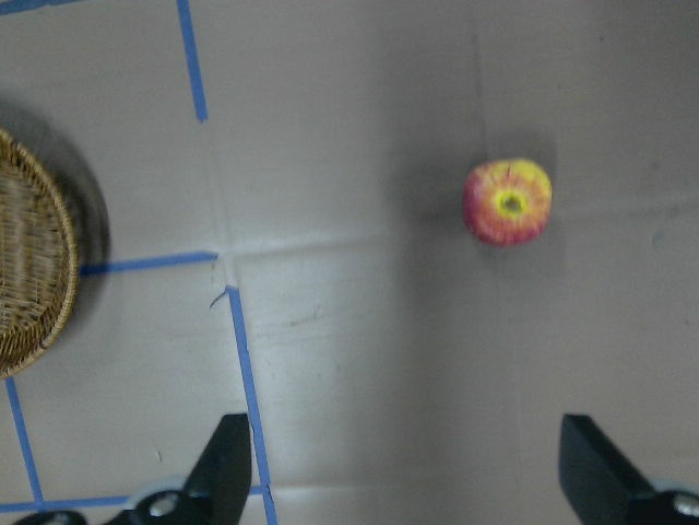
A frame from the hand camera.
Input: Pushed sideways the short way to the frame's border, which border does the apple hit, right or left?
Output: Right.
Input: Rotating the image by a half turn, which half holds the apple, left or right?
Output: Left.
